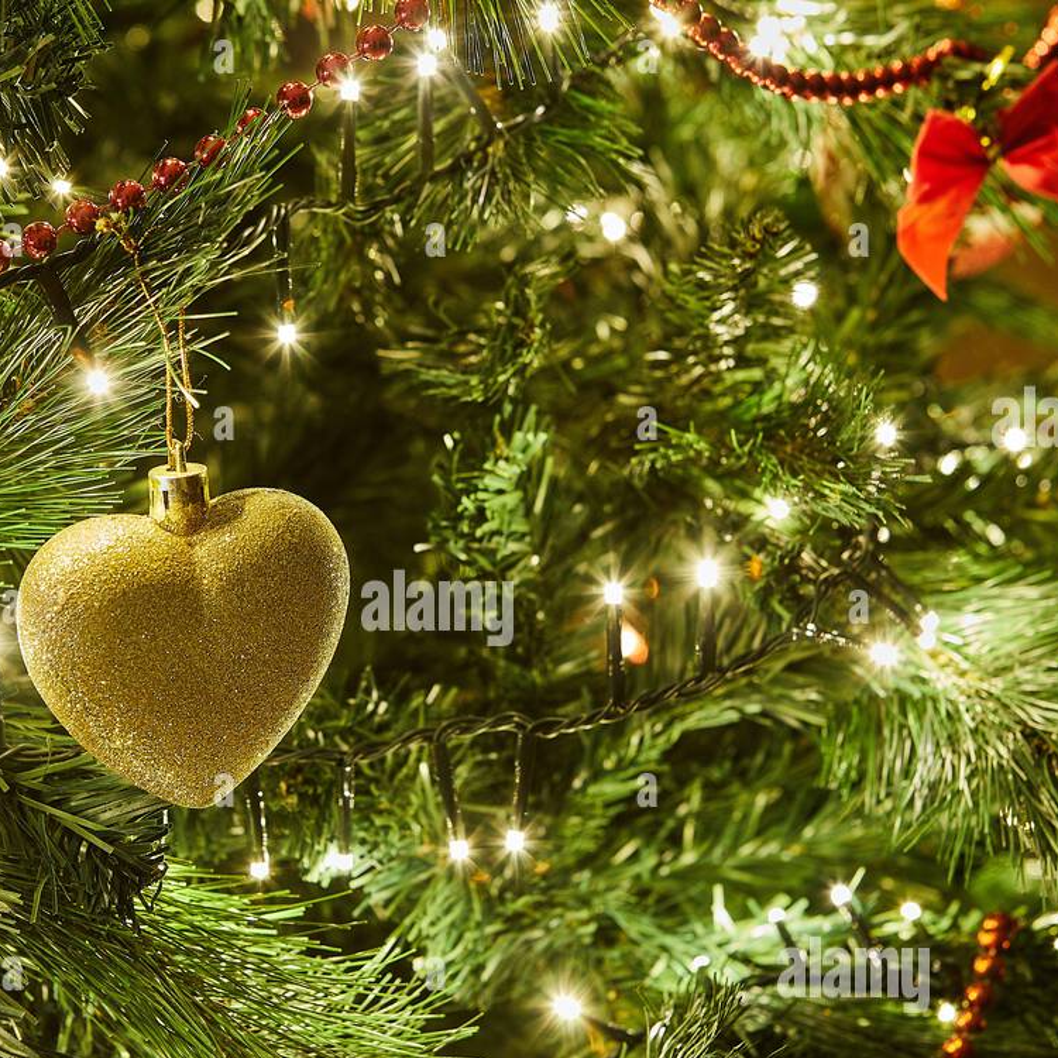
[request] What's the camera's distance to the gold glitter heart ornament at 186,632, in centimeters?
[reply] Estimated at 39.8 cm.
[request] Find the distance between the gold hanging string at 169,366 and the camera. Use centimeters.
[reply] I'd estimate 39.3 cm.
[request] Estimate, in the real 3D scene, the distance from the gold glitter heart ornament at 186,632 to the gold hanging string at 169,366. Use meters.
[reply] That's roughly 0.055 m.
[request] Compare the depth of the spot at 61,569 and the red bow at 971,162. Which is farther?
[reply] Looks like the red bow at 971,162.
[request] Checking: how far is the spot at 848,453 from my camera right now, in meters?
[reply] Estimated at 0.447 m.
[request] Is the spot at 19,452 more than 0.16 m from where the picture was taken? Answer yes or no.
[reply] yes
